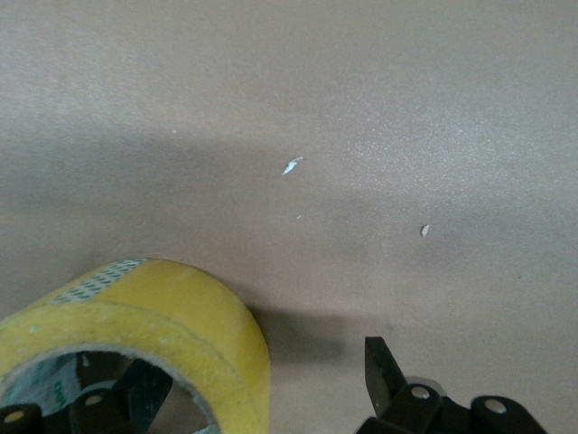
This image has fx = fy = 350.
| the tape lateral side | Left. |
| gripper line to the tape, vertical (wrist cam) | Up by 3.6 cm. |
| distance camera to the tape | 11.0 cm. |
